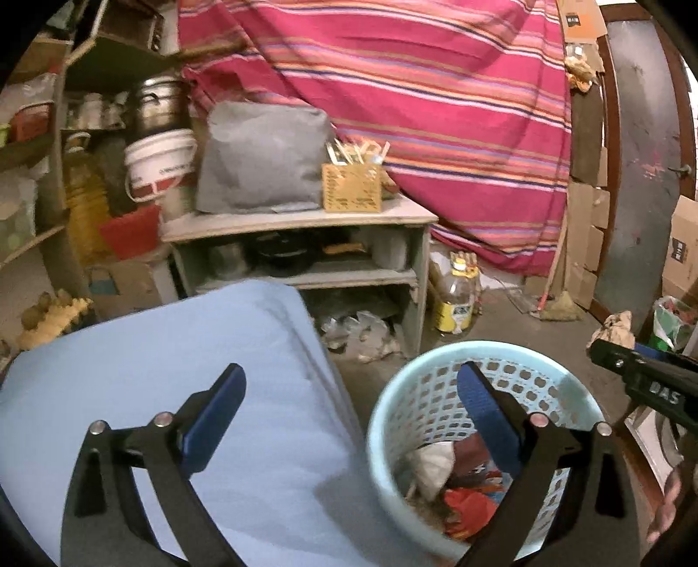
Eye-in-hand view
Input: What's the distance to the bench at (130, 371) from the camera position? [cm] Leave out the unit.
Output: 26.8
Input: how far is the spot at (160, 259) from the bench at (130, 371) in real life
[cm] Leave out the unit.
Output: 45.5
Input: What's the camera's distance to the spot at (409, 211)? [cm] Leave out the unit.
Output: 71.2
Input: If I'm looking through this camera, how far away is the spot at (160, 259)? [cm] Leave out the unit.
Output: 61.5
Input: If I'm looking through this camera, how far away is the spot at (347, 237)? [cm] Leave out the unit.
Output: 90.2
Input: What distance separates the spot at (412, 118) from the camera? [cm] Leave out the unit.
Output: 85.1
